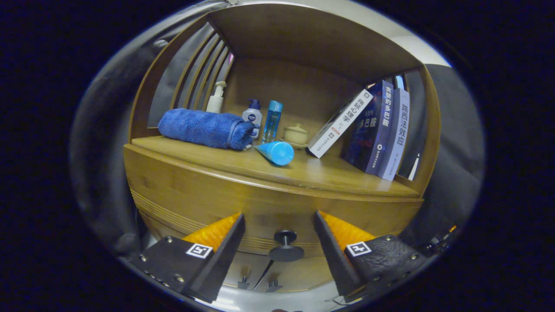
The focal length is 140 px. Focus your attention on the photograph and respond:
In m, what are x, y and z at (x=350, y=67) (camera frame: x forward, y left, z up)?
(0.331, -0.234, 0.365)

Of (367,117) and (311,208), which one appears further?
(367,117)

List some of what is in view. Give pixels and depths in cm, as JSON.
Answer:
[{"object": "small lidded pot", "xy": [295, 133], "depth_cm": 36.4}, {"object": "blue tube", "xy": [275, 151], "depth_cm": 17.3}, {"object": "small white bottle", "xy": [252, 116], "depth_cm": 38.3}, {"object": "rolled blue towel", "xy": [206, 128], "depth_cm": 18.7}, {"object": "white pump bottle", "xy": [216, 99], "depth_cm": 34.2}, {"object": "slim blue bottle", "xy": [272, 120], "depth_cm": 38.1}]

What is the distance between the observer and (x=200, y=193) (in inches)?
5.34

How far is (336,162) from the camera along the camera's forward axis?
1.069 feet

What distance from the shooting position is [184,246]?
60mm

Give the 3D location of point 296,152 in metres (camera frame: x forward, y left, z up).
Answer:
(0.342, -0.038, 0.025)

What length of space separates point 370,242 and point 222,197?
5.62 inches

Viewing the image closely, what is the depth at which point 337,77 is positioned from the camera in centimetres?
42.5

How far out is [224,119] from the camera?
0.201 m

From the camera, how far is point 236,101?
1.439ft

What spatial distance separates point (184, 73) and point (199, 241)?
13.32 inches

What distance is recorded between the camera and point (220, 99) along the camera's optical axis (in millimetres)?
351

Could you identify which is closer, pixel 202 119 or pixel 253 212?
pixel 253 212

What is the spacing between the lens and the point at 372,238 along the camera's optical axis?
77mm

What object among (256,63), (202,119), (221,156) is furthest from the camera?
(256,63)

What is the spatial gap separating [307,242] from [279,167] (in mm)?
120

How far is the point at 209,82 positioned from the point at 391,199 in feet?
1.702
